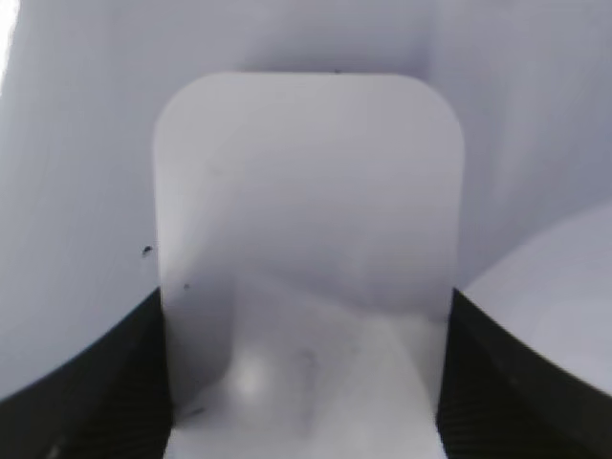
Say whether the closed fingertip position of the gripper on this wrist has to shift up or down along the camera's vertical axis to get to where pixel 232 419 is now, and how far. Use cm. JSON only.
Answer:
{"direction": "down", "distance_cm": 2.1}

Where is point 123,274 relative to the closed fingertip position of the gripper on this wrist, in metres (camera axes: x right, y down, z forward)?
(-0.049, -0.008, 0.008)

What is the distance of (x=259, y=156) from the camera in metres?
0.090

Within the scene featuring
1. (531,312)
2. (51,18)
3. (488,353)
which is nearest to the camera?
(488,353)

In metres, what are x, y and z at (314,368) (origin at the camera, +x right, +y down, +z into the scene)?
(0.001, 0.034, 0.101)

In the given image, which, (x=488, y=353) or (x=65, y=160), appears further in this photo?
(x=65, y=160)

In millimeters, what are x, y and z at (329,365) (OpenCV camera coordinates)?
(5, 33, 101)

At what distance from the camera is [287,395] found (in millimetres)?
103

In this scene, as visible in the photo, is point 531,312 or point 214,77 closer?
point 214,77

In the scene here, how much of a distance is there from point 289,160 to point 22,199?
0.252ft

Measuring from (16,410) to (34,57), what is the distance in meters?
0.080

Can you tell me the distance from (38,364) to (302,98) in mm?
116

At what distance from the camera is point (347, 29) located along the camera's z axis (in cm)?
10.5

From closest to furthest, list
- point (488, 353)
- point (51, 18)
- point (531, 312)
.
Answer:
1. point (488, 353)
2. point (51, 18)
3. point (531, 312)

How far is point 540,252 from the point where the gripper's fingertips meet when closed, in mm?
64

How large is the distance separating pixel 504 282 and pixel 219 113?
0.088 metres

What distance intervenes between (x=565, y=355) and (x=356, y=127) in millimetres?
97

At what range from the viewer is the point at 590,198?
11.8cm

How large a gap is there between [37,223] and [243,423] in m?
0.074

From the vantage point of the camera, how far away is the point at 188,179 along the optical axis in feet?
0.297

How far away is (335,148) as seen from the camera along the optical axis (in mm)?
90

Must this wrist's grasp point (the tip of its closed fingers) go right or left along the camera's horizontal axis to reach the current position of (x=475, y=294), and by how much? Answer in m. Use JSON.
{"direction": "right", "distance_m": 0.047}

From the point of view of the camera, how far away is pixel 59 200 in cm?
12.2

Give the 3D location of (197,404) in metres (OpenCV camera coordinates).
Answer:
(-0.024, 0.042, 0.103)

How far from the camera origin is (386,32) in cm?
10.5

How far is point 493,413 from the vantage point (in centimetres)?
7.9

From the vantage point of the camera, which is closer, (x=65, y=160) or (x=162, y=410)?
(x=162, y=410)
